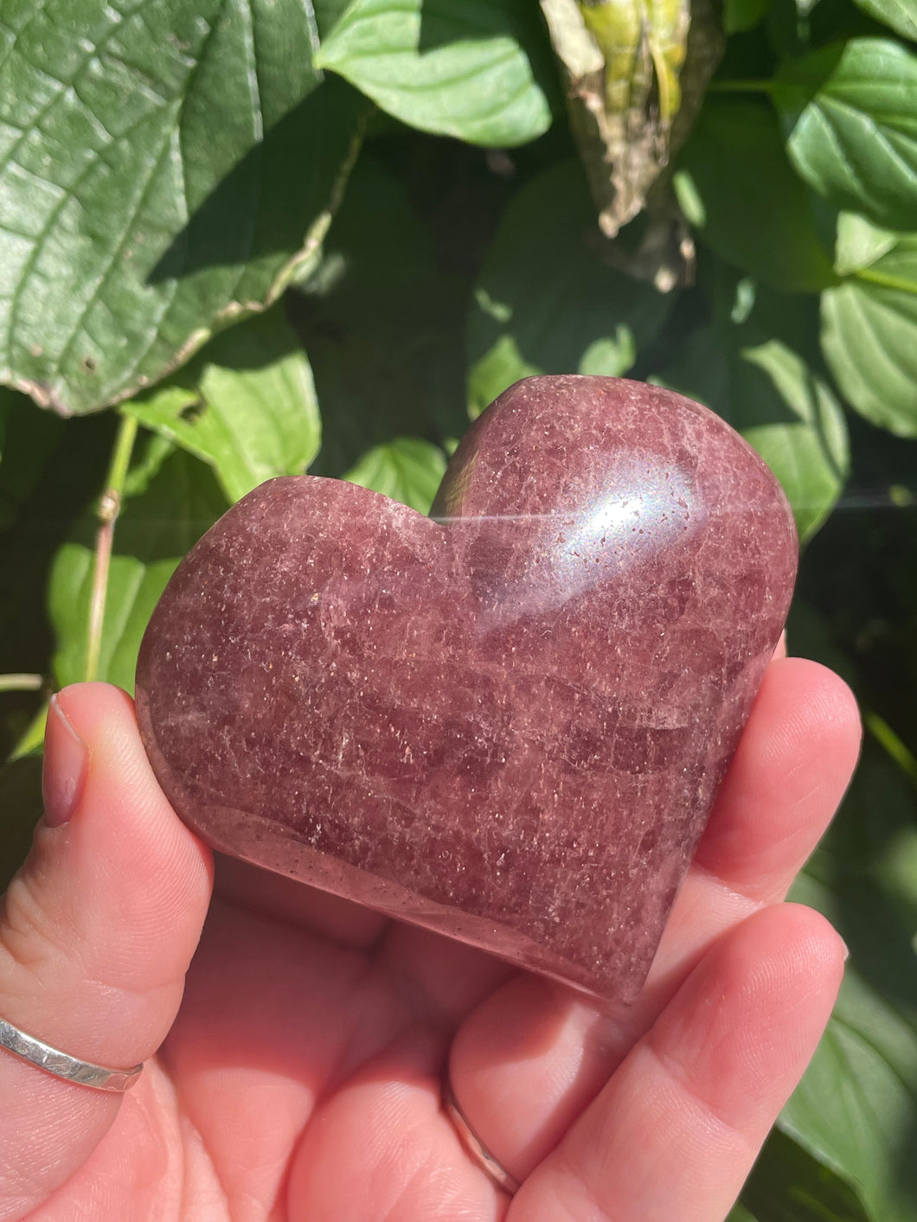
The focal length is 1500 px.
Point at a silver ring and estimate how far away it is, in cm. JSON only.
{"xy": [476, 1142], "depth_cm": 18.3}
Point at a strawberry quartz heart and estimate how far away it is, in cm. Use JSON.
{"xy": [484, 674], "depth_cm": 15.5}
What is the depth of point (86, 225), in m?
0.174
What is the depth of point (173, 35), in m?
0.172
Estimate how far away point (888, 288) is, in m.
0.201
